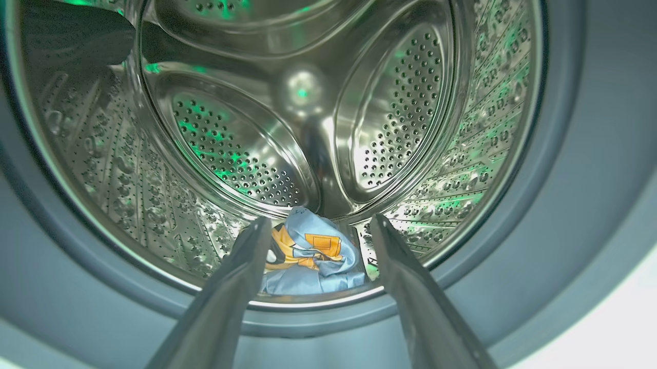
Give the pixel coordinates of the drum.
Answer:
(303,128)

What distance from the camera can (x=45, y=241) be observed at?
132 millimetres

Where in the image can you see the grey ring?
(564, 180)

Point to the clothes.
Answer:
(310,251)
